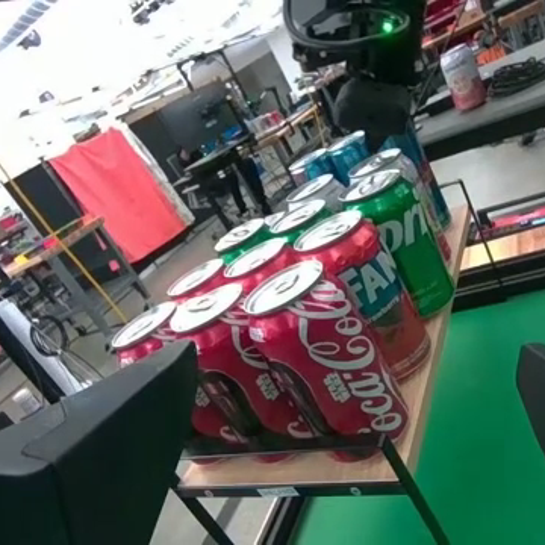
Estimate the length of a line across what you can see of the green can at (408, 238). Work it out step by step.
True size: about 12.4 cm
Opposite edges: (365, 177), (451, 299)
Size in pixels = sqrt((451 - 365)^2 + (299 - 177)^2) = 149 px
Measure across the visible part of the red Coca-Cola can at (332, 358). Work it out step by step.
True size: about 6.2 cm
Opposite edges: (287, 389), (374, 331)
Size in pixels = sqrt((374 - 287)^2 + (389 - 331)^2) = 105 px
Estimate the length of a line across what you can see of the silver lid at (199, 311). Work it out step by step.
True size: about 5.4 cm
Opposite edges: (170, 326), (242, 290)
Size in pixels = sqrt((242 - 170)^2 + (326 - 290)^2) = 80 px
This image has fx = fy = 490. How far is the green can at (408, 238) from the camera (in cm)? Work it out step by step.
Distance = focal length * true size / size in pixels = 490 * 12.4 / 149 = 40.8 cm
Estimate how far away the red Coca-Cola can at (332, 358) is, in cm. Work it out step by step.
Distance = focal length * true size / size in pixels = 490 * 6.2 / 105 = 28.9 cm
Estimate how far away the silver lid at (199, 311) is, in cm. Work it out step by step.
Distance = focal length * true size / size in pixels = 490 * 5.4 / 80 = 33.1 cm
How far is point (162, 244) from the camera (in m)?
5.394
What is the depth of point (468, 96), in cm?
99.6
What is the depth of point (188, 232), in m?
5.585
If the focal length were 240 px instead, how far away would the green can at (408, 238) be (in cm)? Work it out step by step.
Distance = focal length * true size / size in pixels = 240 * 12.4 / 149 = 20.0 cm
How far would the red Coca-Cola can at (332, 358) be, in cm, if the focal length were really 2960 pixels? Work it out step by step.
Distance = focal length * true size / size in pixels = 2960 * 6.2 / 105 = 174.8 cm
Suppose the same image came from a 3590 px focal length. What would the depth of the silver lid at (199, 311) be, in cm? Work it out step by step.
Distance = focal length * true size / size in pixels = 3590 * 5.4 / 80 = 242.3 cm
